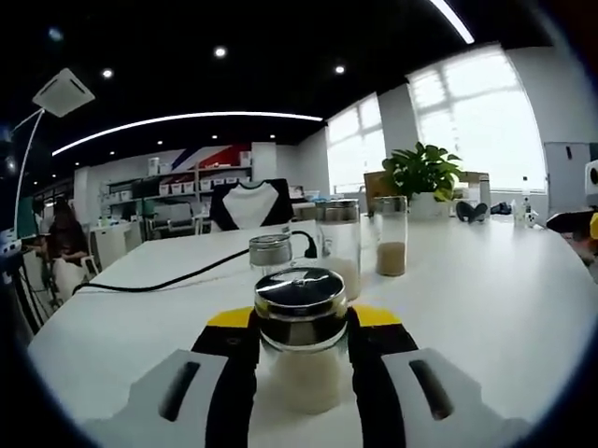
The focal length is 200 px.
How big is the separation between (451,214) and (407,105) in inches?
85.01

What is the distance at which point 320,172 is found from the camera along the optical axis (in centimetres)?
450.3

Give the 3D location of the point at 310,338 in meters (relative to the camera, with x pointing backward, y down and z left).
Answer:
(-0.086, 0.058, -0.003)

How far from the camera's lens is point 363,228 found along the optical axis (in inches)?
29.19

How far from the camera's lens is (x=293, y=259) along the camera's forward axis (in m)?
0.410

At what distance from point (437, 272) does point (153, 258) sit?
67.1cm

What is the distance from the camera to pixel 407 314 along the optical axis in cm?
17.7

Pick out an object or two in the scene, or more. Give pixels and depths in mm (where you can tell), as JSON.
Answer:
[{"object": "white table", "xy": [486, 308]}, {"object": "glass seasoning bottle", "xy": [301, 373]}, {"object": "black cable", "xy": [168, 283]}, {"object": "potted plant", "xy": [421, 174], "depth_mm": 739}]

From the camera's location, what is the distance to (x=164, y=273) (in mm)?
325

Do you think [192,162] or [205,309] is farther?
[192,162]

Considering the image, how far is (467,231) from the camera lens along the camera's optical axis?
0.499 meters

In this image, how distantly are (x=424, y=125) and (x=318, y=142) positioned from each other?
278.7 cm

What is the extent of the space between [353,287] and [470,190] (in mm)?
1771

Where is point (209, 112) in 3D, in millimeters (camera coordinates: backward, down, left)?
(-2819, -1959, 1708)

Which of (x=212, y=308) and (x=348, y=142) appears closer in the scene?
(x=212, y=308)

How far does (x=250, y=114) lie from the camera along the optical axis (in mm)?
3170

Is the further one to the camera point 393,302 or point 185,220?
point 185,220

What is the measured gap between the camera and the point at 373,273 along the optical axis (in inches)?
11.84
